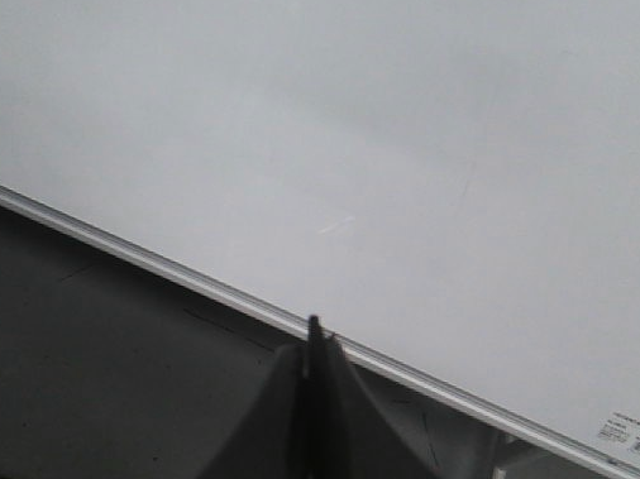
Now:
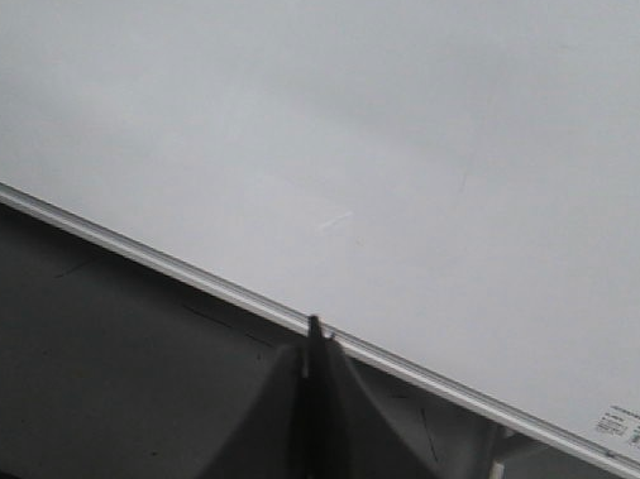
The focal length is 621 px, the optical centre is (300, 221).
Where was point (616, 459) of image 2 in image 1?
[618, 466]
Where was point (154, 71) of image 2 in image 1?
[155, 75]
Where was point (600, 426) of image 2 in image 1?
[602, 433]
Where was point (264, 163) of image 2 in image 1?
[265, 167]
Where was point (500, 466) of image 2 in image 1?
[501, 472]
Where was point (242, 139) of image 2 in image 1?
[242, 143]
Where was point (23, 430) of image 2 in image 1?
[23, 434]
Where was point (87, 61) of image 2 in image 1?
[88, 64]
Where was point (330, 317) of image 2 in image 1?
[331, 322]
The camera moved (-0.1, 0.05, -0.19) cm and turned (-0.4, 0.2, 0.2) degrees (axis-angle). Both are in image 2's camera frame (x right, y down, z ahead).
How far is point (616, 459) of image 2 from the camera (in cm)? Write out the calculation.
Same point in image 1: (618, 466)
Lens distortion: small
With the camera's turn undone = (618, 466) rotated by (0.4, -0.2, -0.2) degrees = (615, 459)
Disparity in x = 615 - 616 = -1 px, too small to triangulate
Estimated depth: about 45.4 cm
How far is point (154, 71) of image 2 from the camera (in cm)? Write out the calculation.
Same point in image 1: (155, 75)
Lens distortion: small
With the camera's turn undone = (155, 75) rotated by (0.4, -0.2, -0.2) degrees = (152, 71)
Disparity in x = 152 - 154 = -2 px, too small to triangulate
Estimated depth: about 42.0 cm
